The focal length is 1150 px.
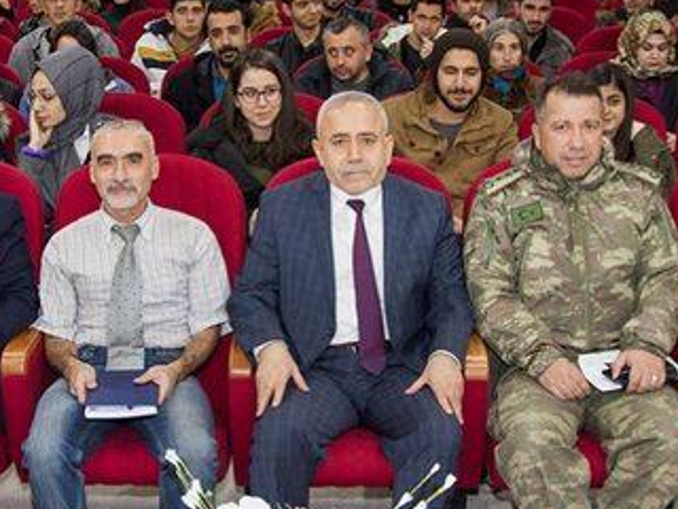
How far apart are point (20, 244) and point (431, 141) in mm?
1629

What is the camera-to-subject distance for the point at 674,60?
5302 millimetres

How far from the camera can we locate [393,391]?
2.97 meters

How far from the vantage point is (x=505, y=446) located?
2.85 metres

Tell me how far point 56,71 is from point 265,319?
4.77 feet

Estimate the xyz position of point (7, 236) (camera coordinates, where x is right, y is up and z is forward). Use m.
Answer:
(-0.92, 0.05, 3.14)

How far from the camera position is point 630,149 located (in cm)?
377

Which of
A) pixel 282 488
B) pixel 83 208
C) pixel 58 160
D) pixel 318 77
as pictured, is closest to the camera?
pixel 282 488

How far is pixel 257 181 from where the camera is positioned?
13.3 feet

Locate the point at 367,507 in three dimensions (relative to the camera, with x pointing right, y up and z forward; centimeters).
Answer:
(8, -76, 350)

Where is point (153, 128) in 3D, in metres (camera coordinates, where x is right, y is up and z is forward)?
(-0.72, 0.49, 4.43)

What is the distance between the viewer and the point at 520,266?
310 cm

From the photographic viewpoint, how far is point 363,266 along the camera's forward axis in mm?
3042

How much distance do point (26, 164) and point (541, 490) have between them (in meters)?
2.17

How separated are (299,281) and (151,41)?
349 centimetres

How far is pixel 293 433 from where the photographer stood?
2.79m

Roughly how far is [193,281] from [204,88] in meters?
2.28

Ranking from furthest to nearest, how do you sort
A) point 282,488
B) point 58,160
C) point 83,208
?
1. point 58,160
2. point 83,208
3. point 282,488

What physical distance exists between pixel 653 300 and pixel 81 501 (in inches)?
60.8

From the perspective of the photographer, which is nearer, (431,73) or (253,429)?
(253,429)

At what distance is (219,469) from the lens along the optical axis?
9.59 ft

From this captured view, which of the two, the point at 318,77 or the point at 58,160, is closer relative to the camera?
the point at 58,160

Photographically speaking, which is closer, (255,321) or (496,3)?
(255,321)
